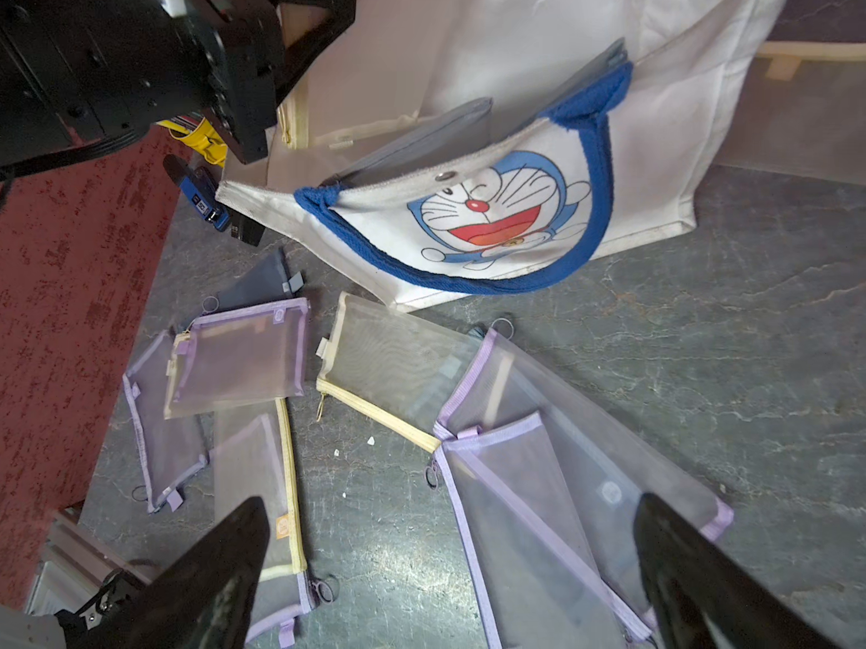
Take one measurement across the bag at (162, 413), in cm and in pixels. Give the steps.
Real span ≈ 24.1 cm
Edge pixels: (149, 345), (181, 502)
Apparent span = sqrt((181 - 149)^2 + (502 - 345)^2) = 160 px
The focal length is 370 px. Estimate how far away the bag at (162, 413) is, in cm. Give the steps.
Depth = focal length * real span / apparent span = 370 * 24.1 / 160 = 55.7 cm
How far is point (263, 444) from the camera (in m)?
0.47
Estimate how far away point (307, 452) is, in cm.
45.6
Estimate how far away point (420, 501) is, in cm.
38.7
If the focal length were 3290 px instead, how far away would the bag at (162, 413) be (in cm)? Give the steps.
Depth = focal length * real span / apparent span = 3290 * 24.1 / 160 = 495.6 cm
